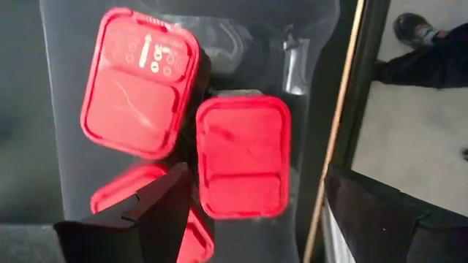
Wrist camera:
Suppose two copies of the red boxy spice container at column 148, row 59 slid sideways at the same speed in opposite directions. Which way, right or left, is the one that exits the photo first going?
Left
A card covers exactly one half of the image, right or left. Which half must it be if the red boxy spice container at column 148, row 59 is hidden?
Left
